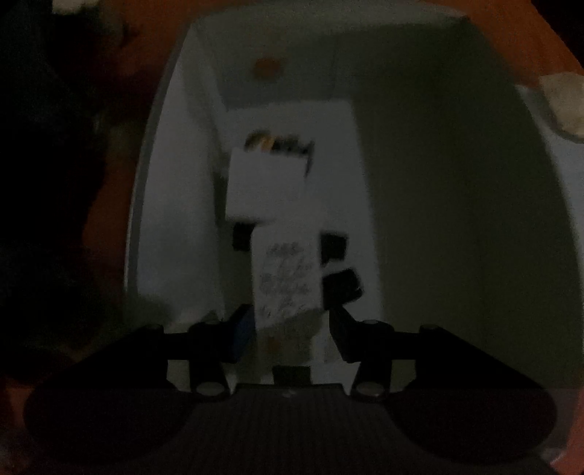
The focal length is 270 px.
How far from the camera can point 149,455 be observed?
0.105 ft

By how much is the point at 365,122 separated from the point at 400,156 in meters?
0.050

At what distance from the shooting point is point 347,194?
0.806 ft

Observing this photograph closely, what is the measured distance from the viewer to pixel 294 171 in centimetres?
20.2

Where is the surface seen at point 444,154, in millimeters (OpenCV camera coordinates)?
(153, -101, 239)

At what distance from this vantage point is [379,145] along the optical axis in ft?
0.807

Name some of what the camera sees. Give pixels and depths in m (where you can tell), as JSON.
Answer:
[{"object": "box", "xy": [456, 201], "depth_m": 0.236}, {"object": "small carton", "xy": [268, 183]}, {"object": "remote", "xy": [287, 281]}]

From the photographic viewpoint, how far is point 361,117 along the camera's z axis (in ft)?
0.819

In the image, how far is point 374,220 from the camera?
0.240m

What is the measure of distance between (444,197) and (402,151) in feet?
0.202

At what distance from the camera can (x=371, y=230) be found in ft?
0.788

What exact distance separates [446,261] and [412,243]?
0.130ft

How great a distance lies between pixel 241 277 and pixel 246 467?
21.0 centimetres

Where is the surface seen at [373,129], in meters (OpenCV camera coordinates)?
(0.077, -0.124, 0.247)

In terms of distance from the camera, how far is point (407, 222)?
238 mm
